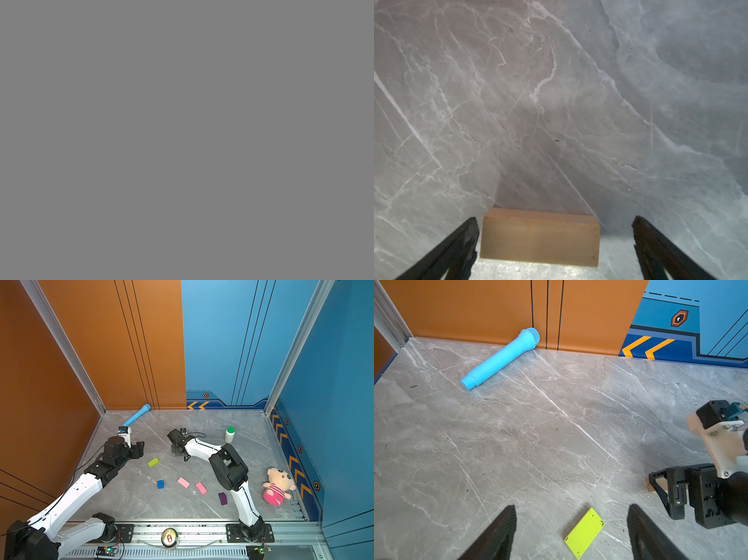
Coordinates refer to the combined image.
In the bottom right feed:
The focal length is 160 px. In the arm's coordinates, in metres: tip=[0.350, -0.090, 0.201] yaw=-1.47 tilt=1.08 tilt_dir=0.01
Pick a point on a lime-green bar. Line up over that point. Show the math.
Lime-green bar: pixel (584, 532)
Where the gripper would land: (550, 532)
Error right in the picture ≈ 0.049 m
Error up in the picture ≈ 0.000 m
Picture right, in the arm's axes = (cos(yaw), sin(yaw)) = (cos(-1.47), sin(-1.47)) = (0.101, -0.995)
Picture up, in the arm's axes = (-sin(yaw), cos(yaw)) = (0.995, 0.101)
Move = error right * picture right + error up * picture up = 0.049 * (0.101, -0.995) + 0.000 * (0.995, 0.101) = (0.005, -0.049) m
New position = tip + move = (0.350, -0.090) + (0.005, -0.049) = (0.355, -0.139) m
Length of the move = sqrt(0.005^2 + (-0.049)^2) = 0.049 m
Lined up to begin with (within 0.02 m)? 0.049 >= 0.02, so no
